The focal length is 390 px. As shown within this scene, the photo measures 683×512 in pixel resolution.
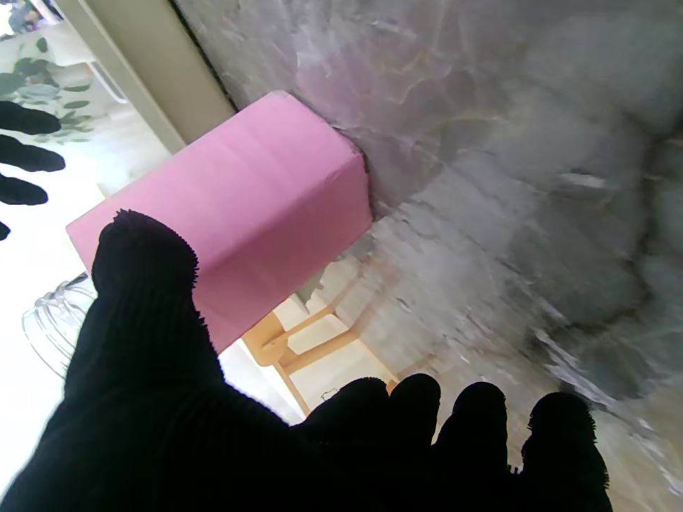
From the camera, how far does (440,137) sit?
0.361 ft

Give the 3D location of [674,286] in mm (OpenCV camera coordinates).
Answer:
(70, 6, 76)

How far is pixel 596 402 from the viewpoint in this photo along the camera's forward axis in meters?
0.132

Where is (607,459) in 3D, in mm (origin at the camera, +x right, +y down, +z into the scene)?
(112, 85, 153)

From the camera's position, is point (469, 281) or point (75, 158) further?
point (75, 158)

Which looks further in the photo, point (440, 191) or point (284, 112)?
point (284, 112)

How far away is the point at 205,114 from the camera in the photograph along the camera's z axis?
24.6 centimetres

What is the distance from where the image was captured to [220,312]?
0.158 m

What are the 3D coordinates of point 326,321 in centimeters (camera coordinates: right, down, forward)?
(-2.1, 9.3, 55.8)

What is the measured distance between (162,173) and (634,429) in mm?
194

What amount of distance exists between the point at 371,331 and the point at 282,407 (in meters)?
0.156

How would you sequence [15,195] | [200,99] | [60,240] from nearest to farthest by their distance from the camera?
[200,99] → [15,195] → [60,240]

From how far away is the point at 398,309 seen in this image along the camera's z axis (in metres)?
0.271

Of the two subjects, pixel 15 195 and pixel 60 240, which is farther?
pixel 60 240

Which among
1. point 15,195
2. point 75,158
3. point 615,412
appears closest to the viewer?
point 615,412

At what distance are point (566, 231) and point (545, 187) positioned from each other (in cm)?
1.3

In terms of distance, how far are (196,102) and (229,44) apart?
53 mm

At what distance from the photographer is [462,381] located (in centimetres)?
25.6

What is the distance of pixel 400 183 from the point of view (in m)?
0.149

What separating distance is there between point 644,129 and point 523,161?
28 millimetres

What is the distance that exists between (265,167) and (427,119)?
0.070m

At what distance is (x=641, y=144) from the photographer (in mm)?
65

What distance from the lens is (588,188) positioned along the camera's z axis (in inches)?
3.12
